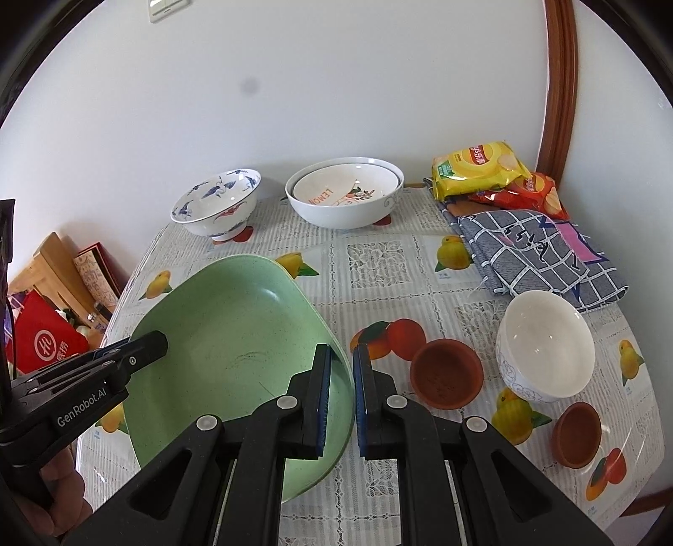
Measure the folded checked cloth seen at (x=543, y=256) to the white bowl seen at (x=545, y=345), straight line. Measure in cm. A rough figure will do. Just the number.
14

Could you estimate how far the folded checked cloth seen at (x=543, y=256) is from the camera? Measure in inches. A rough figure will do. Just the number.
12

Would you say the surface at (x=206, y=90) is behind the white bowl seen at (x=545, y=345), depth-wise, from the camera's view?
yep

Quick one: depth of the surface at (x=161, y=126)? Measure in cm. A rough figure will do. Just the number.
36

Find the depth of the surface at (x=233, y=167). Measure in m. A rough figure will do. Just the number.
0.47

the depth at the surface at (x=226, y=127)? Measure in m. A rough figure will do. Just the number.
0.40

